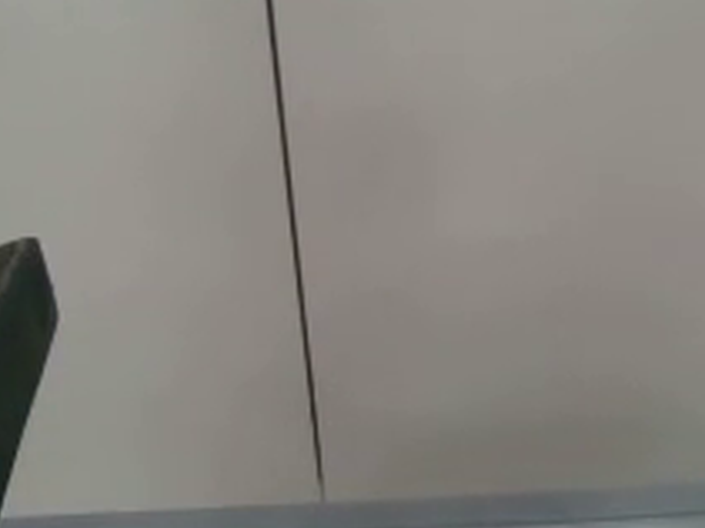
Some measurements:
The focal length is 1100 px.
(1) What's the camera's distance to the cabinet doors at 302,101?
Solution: 0.539 metres
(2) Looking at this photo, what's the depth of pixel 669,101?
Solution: 0.544 metres
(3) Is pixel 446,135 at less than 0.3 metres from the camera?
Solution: no
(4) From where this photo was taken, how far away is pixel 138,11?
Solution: 0.507 metres
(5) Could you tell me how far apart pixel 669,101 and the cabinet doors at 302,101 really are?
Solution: 0.184 metres
